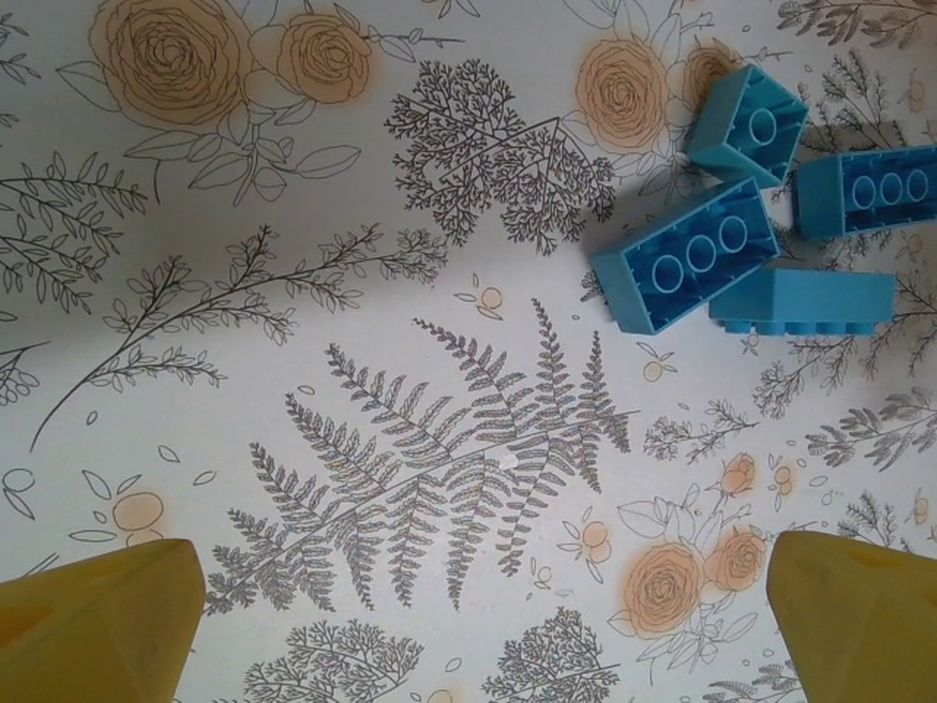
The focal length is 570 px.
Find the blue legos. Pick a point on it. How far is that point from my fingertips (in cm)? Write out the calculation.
Where the fingertips would meet: at (484, 561), depth ≈ 9.4 cm
Blue legos: at (687, 261), depth ≈ 19.7 cm
Forward = object depth - fingertip depth = 19.7 - 9.4 = 10.3 cm
Right of the fingertips ≈ 7.2 cm
Down from the fingertips ≈ -6.6 cm
Distance = √(forward² + right² + down²) = √(10.3² + 7.2² + (-6.6)²) = 14.2 cm
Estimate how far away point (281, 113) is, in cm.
16.8
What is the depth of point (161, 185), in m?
0.16
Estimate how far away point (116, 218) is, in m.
0.16
